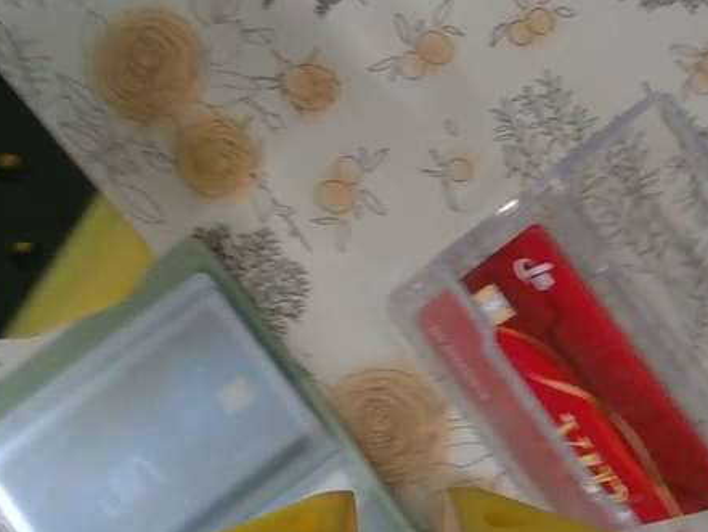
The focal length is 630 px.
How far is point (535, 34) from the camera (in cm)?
21.3
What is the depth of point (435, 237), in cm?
20.9
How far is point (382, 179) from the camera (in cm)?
21.1
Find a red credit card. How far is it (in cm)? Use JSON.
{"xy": [638, 446], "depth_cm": 16.7}
